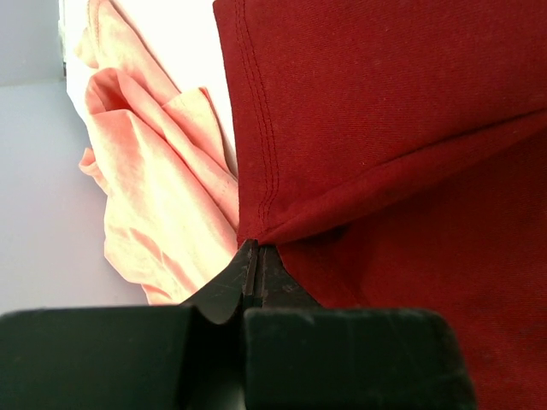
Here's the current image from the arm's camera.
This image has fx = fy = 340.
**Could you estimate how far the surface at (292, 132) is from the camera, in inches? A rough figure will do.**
6

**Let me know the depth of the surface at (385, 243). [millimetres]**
143

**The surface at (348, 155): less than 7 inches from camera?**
yes

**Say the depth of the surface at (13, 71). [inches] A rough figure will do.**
16

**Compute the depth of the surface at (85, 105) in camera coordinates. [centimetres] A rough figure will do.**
22

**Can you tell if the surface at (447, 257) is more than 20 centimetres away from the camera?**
no

